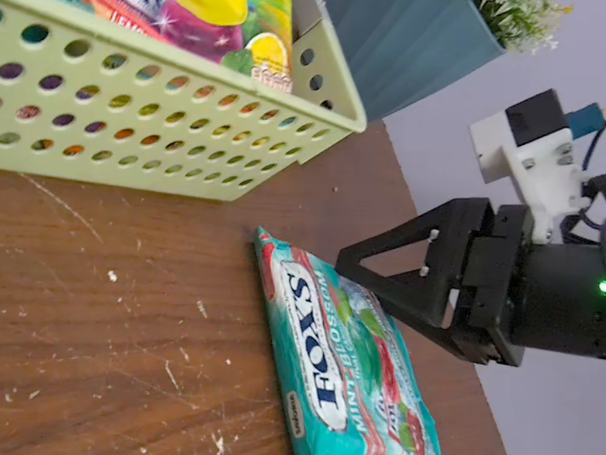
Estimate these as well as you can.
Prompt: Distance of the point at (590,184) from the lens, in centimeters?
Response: 38.2

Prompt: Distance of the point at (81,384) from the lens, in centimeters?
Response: 19.1

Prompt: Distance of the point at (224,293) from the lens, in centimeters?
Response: 29.6

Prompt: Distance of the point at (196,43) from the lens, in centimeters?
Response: 24.0

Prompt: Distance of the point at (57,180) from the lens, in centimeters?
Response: 22.5

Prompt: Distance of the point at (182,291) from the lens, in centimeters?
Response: 26.6

